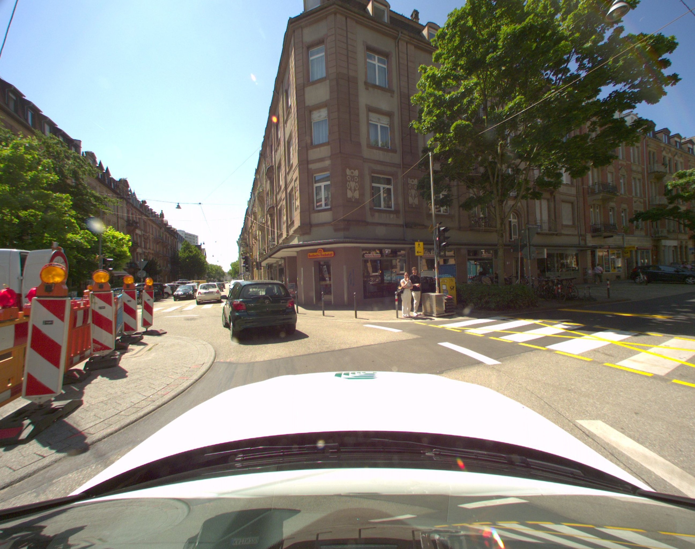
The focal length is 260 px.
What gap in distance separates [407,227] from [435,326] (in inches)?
348

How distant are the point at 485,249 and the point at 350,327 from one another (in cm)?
1471

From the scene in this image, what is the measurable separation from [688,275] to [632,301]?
13575mm

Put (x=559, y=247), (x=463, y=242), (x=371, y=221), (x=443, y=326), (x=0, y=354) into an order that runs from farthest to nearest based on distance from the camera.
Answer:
(x=559, y=247)
(x=463, y=242)
(x=371, y=221)
(x=443, y=326)
(x=0, y=354)

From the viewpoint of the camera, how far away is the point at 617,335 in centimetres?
585

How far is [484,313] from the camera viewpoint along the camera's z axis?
9.81 m

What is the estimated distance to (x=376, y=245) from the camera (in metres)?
13.4

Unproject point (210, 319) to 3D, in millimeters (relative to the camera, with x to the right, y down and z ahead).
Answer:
(-5751, 1881, 10569)

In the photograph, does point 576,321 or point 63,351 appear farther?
point 576,321

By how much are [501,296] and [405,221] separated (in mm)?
7037

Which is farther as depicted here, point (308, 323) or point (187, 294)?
point (187, 294)

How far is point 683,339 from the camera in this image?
5.44 metres

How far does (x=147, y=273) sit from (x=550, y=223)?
196 ft

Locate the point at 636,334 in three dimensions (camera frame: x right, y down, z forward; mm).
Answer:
(6376, 1373, 5830)

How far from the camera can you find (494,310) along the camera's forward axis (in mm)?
10045

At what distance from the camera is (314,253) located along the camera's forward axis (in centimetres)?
1414

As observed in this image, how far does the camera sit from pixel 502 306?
1062cm

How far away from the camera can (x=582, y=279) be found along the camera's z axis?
75.3 ft

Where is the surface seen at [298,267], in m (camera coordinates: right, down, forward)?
(-3.19, -0.34, 15.34)

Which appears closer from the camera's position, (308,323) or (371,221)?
(308,323)

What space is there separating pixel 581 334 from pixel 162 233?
84439mm

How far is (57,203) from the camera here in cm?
1468

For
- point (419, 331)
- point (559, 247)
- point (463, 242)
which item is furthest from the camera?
point (559, 247)
